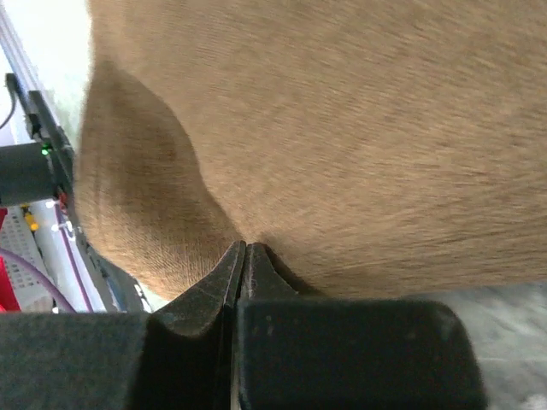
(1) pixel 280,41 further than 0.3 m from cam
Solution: nope
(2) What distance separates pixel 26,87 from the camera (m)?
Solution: 0.466 m
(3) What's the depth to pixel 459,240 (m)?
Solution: 0.088 m
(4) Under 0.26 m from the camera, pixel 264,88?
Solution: yep
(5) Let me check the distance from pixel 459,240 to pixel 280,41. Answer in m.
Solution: 0.079 m
